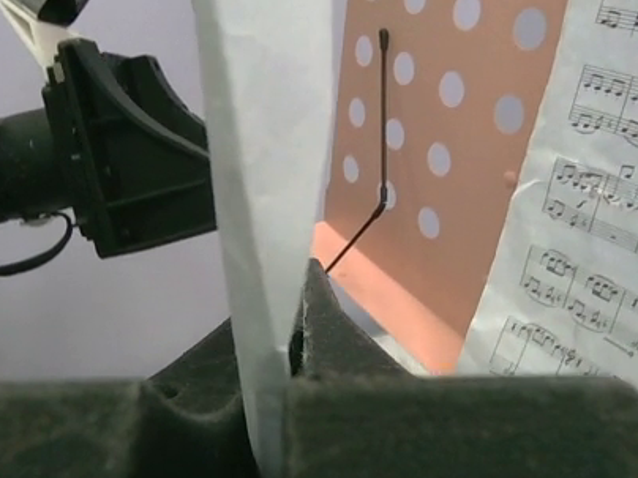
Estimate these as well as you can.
[request] distance camera the spot at pixel <403, 67>
Measure in centimetres.
[reply] The depth is 36.5 centimeters.
[request] Determine whether the spot at pixel <420, 347> or the spot at pixel <57, 68> is closer to the camera.
[reply] the spot at pixel <57, 68>
[request] Distance of the spot at pixel <599, 250> from the lens in centimetres?
[reply] Roughly 27.0 centimeters.
[request] Looking at this photo, is the spot at pixel <155, 289> or the spot at pixel <364, 283> farther from where the picture was taken?
[reply] The spot at pixel <155, 289> is more distant.
[request] Can you tell how far the spot at pixel <139, 7> is from the camera in centimetres?
[reply] Close to 69.5 centimeters.
